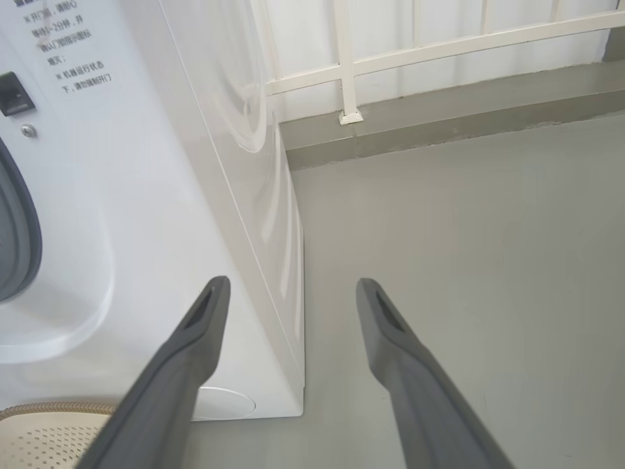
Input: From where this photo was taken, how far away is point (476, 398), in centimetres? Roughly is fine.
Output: around 43 centimetres
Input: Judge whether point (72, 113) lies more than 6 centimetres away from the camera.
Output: yes
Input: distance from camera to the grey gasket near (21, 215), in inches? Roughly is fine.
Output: around 9 inches
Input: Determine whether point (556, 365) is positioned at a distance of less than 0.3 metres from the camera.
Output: no
